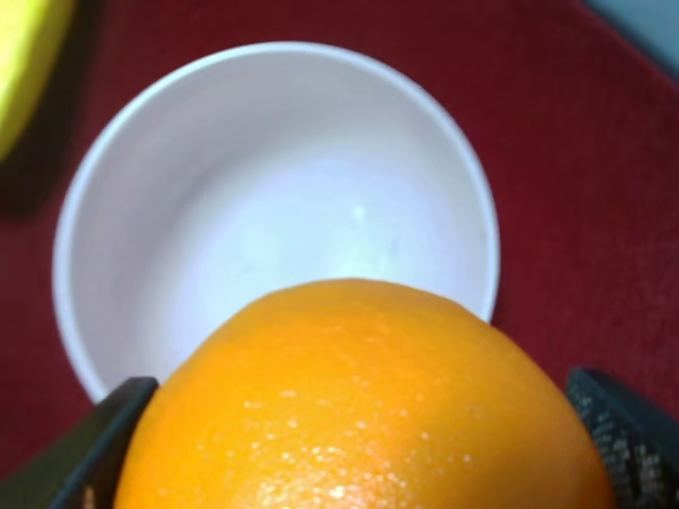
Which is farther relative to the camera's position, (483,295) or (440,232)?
(440,232)

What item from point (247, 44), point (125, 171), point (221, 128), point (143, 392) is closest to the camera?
point (143, 392)

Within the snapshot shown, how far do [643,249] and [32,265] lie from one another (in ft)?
0.933

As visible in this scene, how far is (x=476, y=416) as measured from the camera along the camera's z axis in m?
0.078

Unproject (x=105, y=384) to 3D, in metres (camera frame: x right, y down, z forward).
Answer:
(-0.078, 0.043, 0.216)

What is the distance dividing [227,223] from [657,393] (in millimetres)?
227

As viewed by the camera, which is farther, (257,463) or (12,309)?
(12,309)

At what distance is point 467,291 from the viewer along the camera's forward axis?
24.5 centimetres

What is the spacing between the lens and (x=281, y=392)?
0.078 meters

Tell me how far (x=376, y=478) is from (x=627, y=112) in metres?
0.299

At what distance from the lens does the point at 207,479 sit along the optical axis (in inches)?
2.91

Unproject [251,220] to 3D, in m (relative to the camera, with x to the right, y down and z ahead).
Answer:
(-0.040, -0.016, 0.287)

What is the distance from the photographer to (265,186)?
0.940 ft

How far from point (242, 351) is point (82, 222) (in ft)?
0.501

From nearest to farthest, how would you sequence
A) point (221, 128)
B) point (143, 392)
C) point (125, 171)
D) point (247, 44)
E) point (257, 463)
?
point (257, 463) < point (143, 392) < point (125, 171) < point (221, 128) < point (247, 44)

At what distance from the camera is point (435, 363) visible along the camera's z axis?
0.082m

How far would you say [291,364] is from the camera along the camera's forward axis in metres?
0.081

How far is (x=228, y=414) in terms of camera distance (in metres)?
0.078

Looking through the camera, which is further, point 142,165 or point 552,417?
point 142,165

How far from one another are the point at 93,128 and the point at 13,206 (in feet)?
0.154

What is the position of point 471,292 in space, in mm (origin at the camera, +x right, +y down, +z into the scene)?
(49, 14, 243)

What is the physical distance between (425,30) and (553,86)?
0.068 m

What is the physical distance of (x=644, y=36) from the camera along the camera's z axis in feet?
1.068
